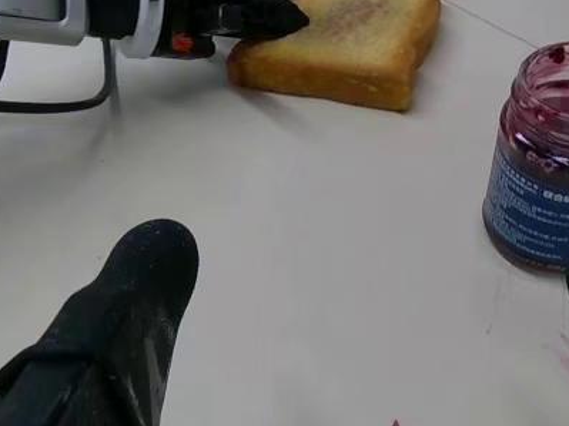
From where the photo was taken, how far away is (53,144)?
33.5 centimetres

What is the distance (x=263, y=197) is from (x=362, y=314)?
0.280ft

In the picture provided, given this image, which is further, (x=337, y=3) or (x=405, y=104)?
(x=337, y=3)

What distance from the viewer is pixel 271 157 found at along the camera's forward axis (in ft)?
1.00

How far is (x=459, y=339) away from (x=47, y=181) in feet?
0.75

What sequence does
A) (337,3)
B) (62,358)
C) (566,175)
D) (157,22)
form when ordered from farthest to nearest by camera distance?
(337,3) > (157,22) > (566,175) > (62,358)

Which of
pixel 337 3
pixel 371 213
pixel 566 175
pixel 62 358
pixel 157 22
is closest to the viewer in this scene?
pixel 62 358

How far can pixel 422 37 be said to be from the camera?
1.100ft

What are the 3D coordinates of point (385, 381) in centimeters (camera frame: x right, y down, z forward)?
(3.9, 6.4, 20.9)

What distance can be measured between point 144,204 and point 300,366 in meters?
0.12

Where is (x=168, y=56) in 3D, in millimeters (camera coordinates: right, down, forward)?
(-67, -92, 337)

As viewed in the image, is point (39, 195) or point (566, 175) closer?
point (566, 175)

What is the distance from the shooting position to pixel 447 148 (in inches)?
11.53

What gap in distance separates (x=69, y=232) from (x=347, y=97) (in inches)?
6.58

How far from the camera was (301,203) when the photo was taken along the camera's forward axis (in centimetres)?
27.8

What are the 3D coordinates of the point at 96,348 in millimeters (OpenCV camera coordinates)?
(-22, 16, 68)

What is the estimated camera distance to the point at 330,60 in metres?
0.32

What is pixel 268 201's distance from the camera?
0.28 metres

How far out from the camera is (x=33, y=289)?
0.26 m

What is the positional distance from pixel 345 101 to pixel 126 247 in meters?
0.26

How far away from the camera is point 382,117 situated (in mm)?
317

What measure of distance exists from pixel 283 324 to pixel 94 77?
23.6 cm

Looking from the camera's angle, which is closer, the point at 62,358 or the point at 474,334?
the point at 62,358
